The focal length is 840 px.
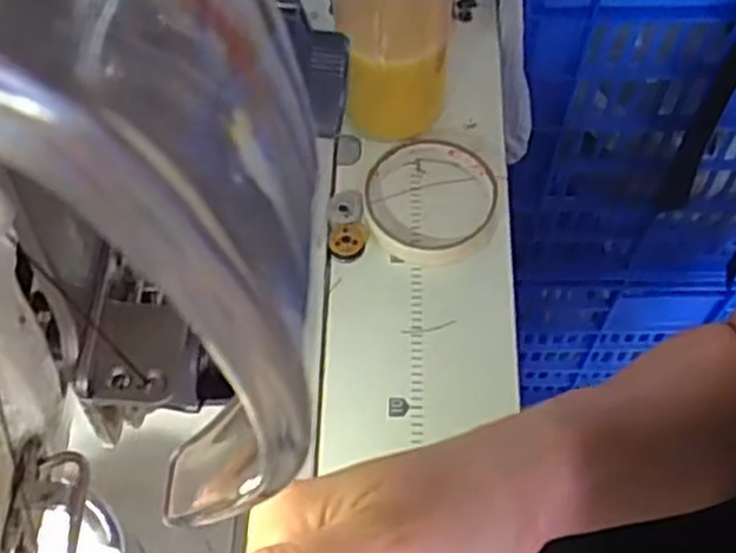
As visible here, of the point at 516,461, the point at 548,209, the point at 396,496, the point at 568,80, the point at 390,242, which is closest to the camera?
the point at 396,496

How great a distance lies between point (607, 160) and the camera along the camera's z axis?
0.741 m

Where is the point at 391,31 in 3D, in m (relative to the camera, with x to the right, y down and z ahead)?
(0.015, -0.152, 0.520)

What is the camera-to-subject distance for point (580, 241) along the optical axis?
2.816ft

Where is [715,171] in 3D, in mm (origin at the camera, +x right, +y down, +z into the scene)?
(307, -92, 740)

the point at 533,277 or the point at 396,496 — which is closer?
the point at 396,496

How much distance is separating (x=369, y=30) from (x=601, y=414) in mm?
302

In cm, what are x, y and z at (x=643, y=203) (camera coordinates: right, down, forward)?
(26.2, -6.9, 79.8)

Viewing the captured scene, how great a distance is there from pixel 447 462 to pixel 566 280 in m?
0.689

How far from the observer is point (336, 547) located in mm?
234

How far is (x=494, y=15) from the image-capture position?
1.987 feet

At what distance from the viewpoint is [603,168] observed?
75.0 centimetres

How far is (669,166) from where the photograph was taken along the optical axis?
2.439 feet

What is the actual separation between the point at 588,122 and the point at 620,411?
42.2 cm

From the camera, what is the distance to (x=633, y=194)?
79.0cm

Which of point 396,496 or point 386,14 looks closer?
point 396,496

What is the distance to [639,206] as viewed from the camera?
0.802 meters

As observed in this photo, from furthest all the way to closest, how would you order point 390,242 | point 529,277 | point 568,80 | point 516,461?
1. point 529,277
2. point 568,80
3. point 390,242
4. point 516,461

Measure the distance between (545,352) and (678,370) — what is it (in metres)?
0.727

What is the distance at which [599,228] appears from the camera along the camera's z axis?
2.744 feet

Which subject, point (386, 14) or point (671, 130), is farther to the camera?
point (671, 130)

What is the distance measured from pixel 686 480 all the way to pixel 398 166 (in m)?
0.270

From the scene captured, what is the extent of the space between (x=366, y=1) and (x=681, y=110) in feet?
1.032
